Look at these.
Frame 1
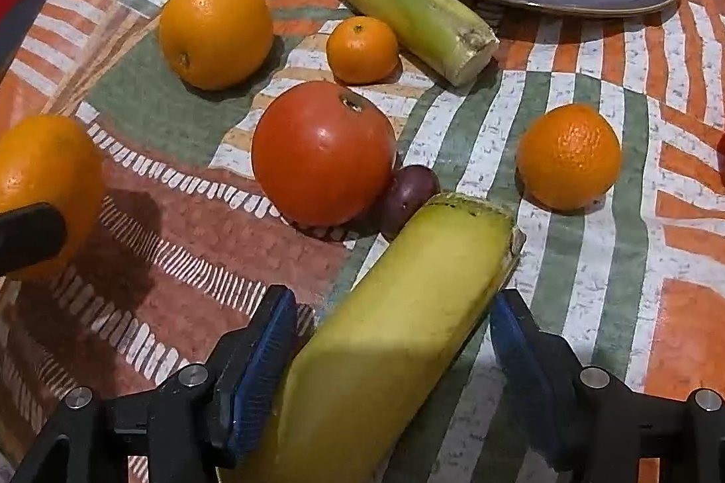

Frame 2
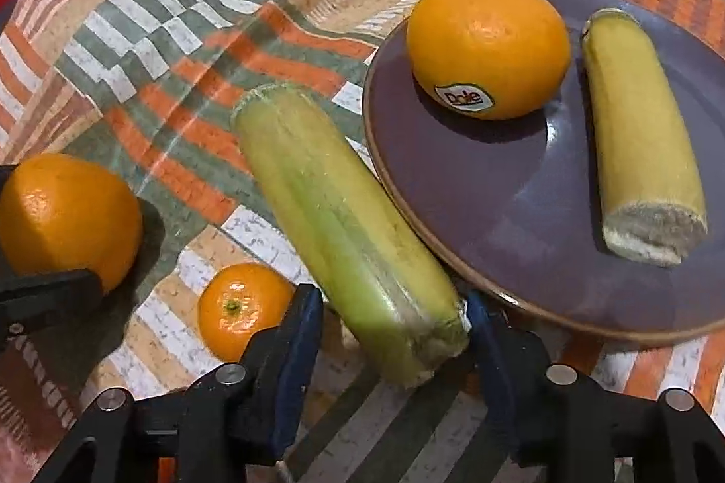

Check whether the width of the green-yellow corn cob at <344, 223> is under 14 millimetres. No.
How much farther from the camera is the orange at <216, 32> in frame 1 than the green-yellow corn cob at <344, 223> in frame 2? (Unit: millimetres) 64
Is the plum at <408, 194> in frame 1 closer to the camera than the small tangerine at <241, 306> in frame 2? No.
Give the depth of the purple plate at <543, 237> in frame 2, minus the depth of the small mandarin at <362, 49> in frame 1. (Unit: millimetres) -51
